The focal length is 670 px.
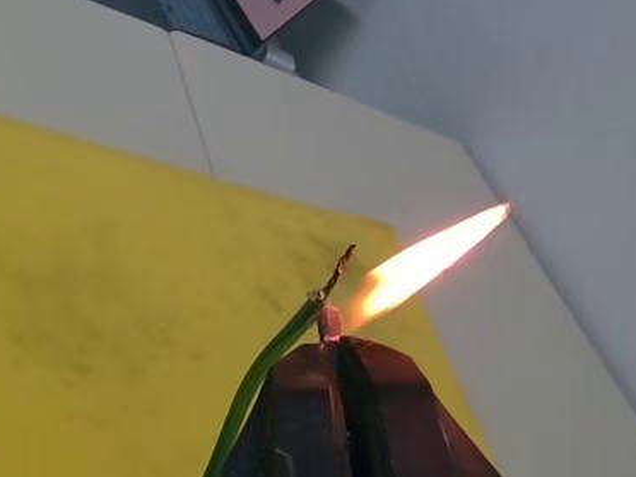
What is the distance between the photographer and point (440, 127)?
917 mm

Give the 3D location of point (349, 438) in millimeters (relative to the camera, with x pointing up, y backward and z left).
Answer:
(-24, -77, -4)

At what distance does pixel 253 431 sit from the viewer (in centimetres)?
7.2

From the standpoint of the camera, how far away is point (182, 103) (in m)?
0.524

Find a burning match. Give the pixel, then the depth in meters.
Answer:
(332,323), 0.107 meters

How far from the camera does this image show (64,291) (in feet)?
1.008

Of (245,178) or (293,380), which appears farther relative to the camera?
(245,178)

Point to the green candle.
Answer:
(217, 452)

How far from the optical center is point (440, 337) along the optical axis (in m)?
0.499

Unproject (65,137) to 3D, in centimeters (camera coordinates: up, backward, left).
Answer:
(6.0, -39.2, 15.1)

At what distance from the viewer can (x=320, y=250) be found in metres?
0.466

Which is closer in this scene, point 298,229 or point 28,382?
point 28,382

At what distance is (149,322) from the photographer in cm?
32.5

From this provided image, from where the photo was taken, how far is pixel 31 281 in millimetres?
300

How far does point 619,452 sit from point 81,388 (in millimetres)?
459

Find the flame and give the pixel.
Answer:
(426, 264)

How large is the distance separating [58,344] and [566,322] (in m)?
0.531

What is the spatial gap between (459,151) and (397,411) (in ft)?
2.634

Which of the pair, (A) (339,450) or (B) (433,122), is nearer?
(A) (339,450)
